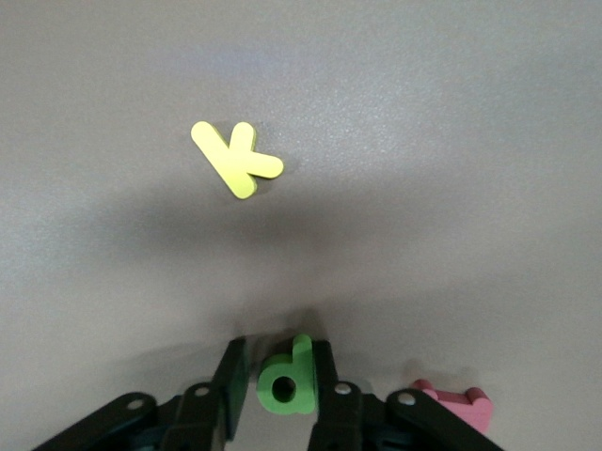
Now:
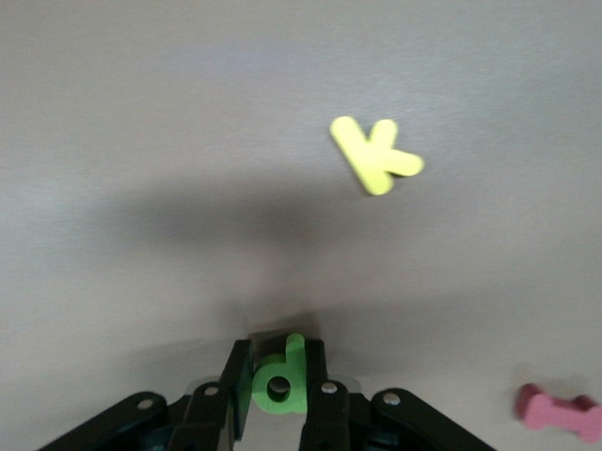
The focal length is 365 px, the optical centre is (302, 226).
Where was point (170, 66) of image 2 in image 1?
[33, 79]
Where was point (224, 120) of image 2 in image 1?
[92, 131]
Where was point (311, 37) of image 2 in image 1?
[170, 44]
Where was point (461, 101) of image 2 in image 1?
[323, 99]
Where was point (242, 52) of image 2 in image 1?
[103, 62]
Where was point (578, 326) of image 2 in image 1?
[462, 319]
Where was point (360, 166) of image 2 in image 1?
[223, 170]
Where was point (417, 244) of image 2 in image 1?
[293, 245]
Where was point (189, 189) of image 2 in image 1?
[64, 201]
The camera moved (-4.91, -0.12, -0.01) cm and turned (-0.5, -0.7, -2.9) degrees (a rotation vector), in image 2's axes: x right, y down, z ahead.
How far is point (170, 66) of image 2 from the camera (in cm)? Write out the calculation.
Match in image 1: (33, 79)
Lens distortion: small
With the camera's turn undone = (33, 79) rotated by (0.5, 0.7, 2.9) degrees = (47, 63)
Shift in x = 47 - 170 = -123 px
Pixels from centre = 47 - 302 = -255 px
Depth = (focal length × move right - pixels from centre × move ahead) / shift = (365 × (-4.91) - (-255) × (-0.01)) / (-123) = (-1792.15 - 2.55) / (-123) = -1794.7 / (-123) = 14.6 cm
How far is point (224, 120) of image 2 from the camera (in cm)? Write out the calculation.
Match in image 1: (92, 131)
Lens distortion: small
With the camera's turn undone = (92, 131) rotated by (0.5, 0.7, 2.9) degrees = (103, 118)
Shift in x = 103 - 224 = -121 px
Pixels from centre = 103 - 302 = -199 px
Depth = (focal length × move right - pixels from centre × move ahead) / shift = (365 × (-4.91) - (-199) × (-0.01)) / (-121) = (-1792.15 - 1.99) / (-121) = -1794.14 / (-121) = 14.8 cm
